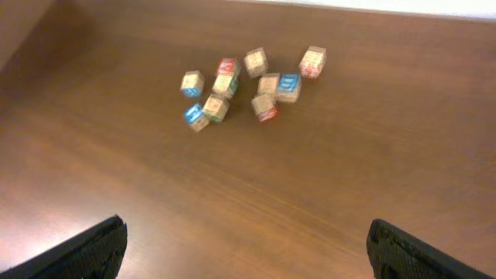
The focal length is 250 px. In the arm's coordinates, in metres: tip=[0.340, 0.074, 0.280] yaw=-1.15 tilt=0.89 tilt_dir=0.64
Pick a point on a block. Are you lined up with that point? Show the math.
Block: at (195, 118)
Spot straight below the gripper: (299, 248)
Gap right in the picture ≈ -0.160 m
Gap up in the picture ≈ 0.210 m
Picture right, in the arm's axes = (cos(yaw), sin(yaw)) = (cos(-1.15), sin(-1.15)) = (0.408, -0.913)
Picture up, in the arm's axes = (-sin(yaw), cos(yaw)) = (0.913, 0.408)
Move = gap right * picture right + gap up * picture up = -0.160 * (0.408, -0.913) + 0.210 * (0.913, 0.408) = (0.126, 0.232) m
Goal = tip + move = (0.340, 0.074) + (0.126, 0.232) = (0.466, 0.306) m
Length of the move = sqrt(0.126^2 + 0.232^2) = 0.264 m
Lined up (within 0.02 m)? 0.264 >= 0.02, so no
